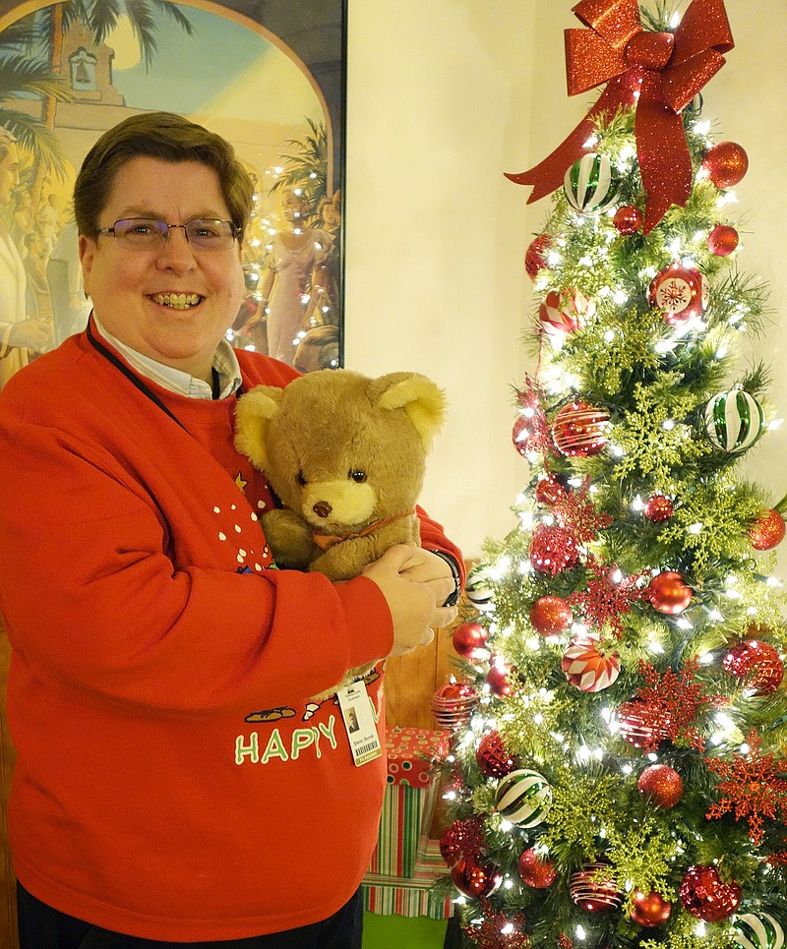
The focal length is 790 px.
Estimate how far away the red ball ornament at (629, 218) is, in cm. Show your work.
Endpoints: (612, 220), (642, 220)
Actual size ~ 5.4 cm
Apparent size = 642 - 612 = 30 px
Depth = focal length * actual size / apparent size = 790 * 5.4 / 30 = 142.2 cm
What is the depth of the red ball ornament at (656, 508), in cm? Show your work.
Endpoints: (643, 509), (673, 509)
Actual size ~ 5.3 cm
Apparent size = 673 - 643 = 30 px
Depth = focal length * actual size / apparent size = 790 * 5.3 / 30 = 139.6 cm
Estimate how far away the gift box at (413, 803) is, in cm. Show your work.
Endpoints: (419, 728), (399, 878)
Actual size ~ 37.9 cm
Apparent size = sqrt((419 - 399)**2 + (878 - 728)**2) = 151 px
Depth = focal length * actual size / apparent size = 790 * 37.9 / 151 = 198.3 cm
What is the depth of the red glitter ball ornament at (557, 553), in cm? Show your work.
Endpoints: (528, 553), (579, 553)
Actual size ~ 9.5 cm
Apparent size = 579 - 528 = 51 px
Depth = focal length * actual size / apparent size = 790 * 9.5 / 51 = 147.2 cm
